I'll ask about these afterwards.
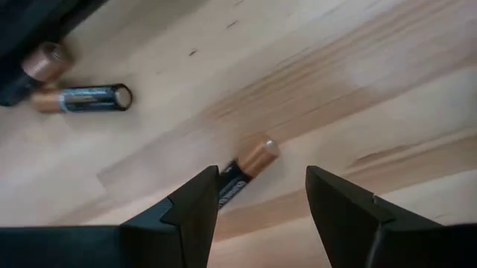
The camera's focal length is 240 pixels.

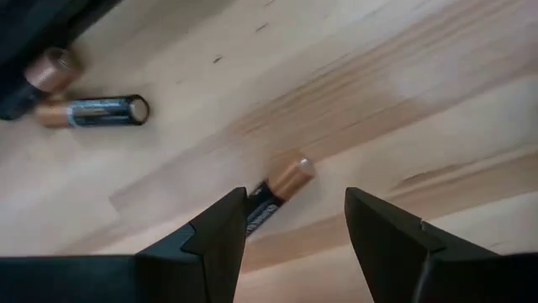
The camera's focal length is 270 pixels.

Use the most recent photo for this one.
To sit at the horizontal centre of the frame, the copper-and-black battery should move right.
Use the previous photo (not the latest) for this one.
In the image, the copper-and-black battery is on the left.
